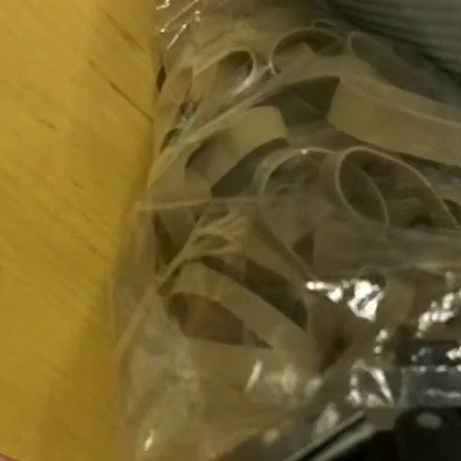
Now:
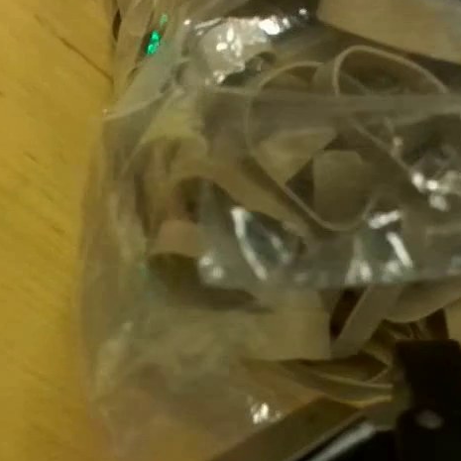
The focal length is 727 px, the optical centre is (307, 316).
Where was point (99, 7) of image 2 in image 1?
[146, 58]
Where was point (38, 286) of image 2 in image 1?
[70, 295]
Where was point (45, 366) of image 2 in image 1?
[70, 366]
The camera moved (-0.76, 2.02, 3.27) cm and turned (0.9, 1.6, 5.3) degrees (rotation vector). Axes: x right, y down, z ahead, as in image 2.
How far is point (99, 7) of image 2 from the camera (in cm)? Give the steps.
Same point in image 1: (146, 58)
Lens distortion: small
Corrected for the turn = (146, 58) rotated by (-0.9, -1.6, -5.3) degrees = (103, 86)
Disparity in y = 86 - 7 = 79 px
Pixels from centre = 86 - 316 = -230 px
Depth = (focal length · move down - pixels from centre · move ahead) / disparity = (727 · 2.02 - (-230) · 3.27) / 79 = (1468.54 - (-752.1)) / 79 = 2220.64 / 79 = 28.1 cm
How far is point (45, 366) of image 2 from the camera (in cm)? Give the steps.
Same point in image 1: (70, 366)
Lens distortion: small
Corrected for the turn = (70, 366) rotated by (-0.9, -1.6, -5.3) degrees = (53, 401)
Disparity in y = 401 - 366 = 35 px
Pixels from centre = 401 - 316 = 85 px
Depth = (focal length · move down - pixels from centre · move ahead) / disparity = (727 · 2.02 - 85 · 3.27) / 35 = (1468.54 - 277.95) / 35 = 1190.59 / 35 = 34.0 cm
